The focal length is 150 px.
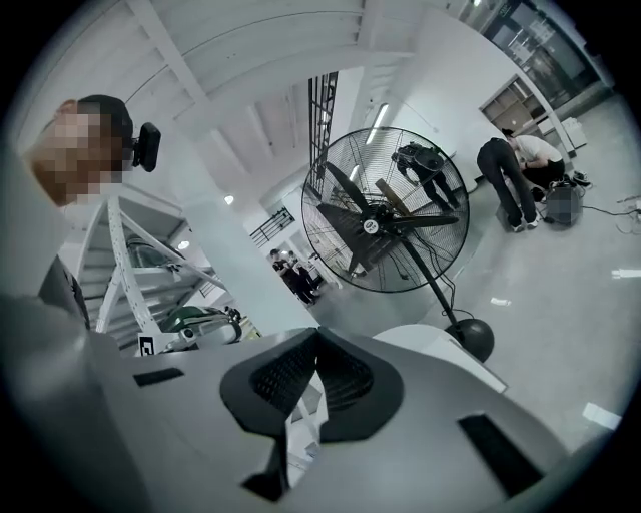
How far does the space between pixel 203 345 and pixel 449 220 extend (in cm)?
77.1

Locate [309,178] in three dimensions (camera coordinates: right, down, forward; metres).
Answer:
(-0.055, -0.354, 0.686)

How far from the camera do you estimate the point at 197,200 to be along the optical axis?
72.1cm

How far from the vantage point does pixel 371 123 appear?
8.696 ft

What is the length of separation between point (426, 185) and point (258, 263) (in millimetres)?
862

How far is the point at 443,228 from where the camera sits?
0.514 m

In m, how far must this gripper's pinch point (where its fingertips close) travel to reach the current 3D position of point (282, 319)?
0.704

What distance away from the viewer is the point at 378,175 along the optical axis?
1.802ft

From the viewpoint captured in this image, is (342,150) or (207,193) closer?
(342,150)

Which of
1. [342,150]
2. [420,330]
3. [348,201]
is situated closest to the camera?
[420,330]

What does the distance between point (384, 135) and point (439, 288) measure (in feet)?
2.530

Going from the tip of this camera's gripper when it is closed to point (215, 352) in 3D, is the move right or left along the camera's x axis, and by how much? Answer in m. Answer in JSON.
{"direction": "left", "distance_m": 0.046}

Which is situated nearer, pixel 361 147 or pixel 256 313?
pixel 361 147

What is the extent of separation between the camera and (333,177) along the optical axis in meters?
0.637

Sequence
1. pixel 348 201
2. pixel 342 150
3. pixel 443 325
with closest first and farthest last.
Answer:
pixel 342 150
pixel 348 201
pixel 443 325

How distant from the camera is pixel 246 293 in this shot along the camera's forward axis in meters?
0.700

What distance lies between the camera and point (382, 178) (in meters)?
0.548

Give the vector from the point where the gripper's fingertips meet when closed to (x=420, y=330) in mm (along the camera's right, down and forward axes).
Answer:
(351, 219, 330)

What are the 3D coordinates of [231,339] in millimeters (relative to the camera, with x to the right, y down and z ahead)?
(-117, 114, 164)

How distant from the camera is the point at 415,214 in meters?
0.555

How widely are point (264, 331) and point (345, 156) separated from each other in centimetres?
89.5

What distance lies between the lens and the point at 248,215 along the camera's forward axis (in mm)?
5699

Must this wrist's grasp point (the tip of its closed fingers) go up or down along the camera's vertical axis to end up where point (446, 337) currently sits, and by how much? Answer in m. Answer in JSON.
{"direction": "down", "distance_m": 0.195}

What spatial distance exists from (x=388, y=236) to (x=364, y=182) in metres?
0.266

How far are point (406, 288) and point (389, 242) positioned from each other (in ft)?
0.890

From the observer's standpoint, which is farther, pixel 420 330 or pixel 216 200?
pixel 216 200

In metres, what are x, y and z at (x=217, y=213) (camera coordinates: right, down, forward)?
(-0.585, -0.216, 0.743)
